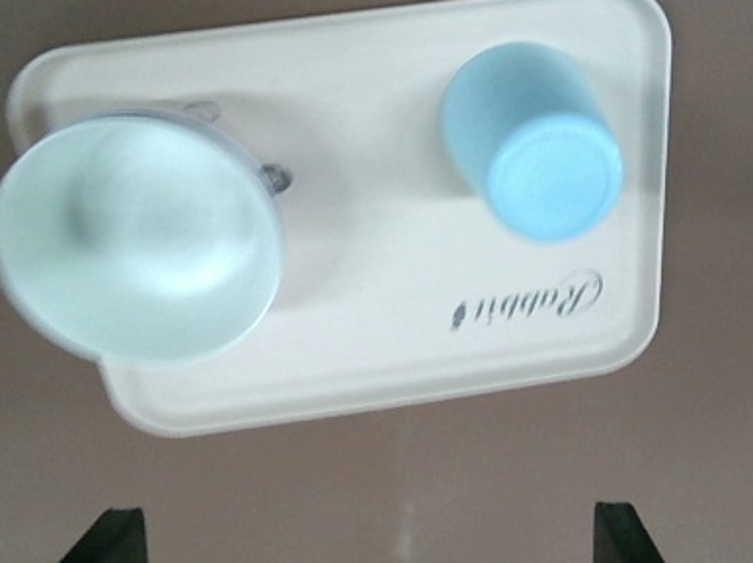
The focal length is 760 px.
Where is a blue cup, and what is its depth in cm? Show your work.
Location: (535, 141)
Edge pixels: (465, 176), (599, 109)
Size in pixels = sqrt((599 - 465)^2 + (176 - 109)^2) = 150 px
Actual size ≈ 6.1 cm
Distance from the camera = focal length * actual size / size in pixels = 760 * 6.1 / 150 = 30.9 cm
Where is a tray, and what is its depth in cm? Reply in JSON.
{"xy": [377, 343], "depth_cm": 42.9}
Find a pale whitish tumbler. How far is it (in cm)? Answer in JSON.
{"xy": [137, 234], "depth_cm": 36.6}
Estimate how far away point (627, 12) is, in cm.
35.8
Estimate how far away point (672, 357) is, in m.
0.46
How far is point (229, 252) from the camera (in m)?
0.37
